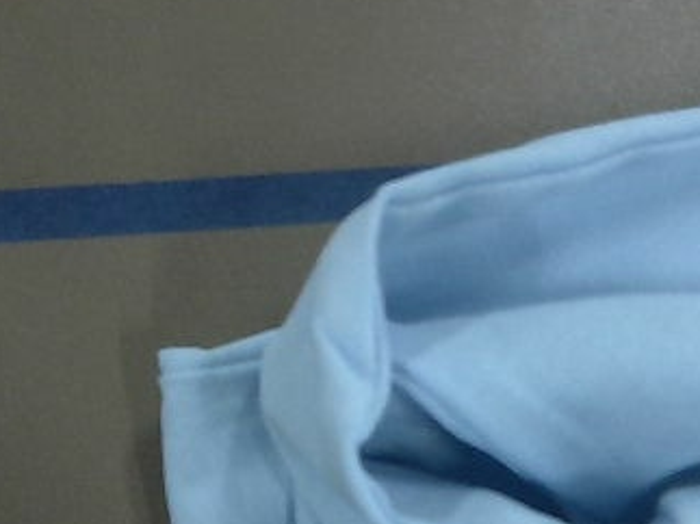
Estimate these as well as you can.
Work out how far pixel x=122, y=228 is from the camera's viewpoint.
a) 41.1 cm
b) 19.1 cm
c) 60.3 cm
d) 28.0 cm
b) 19.1 cm
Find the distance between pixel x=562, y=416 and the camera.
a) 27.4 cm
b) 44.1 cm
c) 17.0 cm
c) 17.0 cm
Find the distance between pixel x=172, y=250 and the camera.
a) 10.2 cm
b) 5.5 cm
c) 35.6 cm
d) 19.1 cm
d) 19.1 cm
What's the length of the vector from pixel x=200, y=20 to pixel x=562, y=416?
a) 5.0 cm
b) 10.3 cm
b) 10.3 cm
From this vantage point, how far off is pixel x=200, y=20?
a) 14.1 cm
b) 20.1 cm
b) 20.1 cm
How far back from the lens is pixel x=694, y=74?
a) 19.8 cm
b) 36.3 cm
a) 19.8 cm
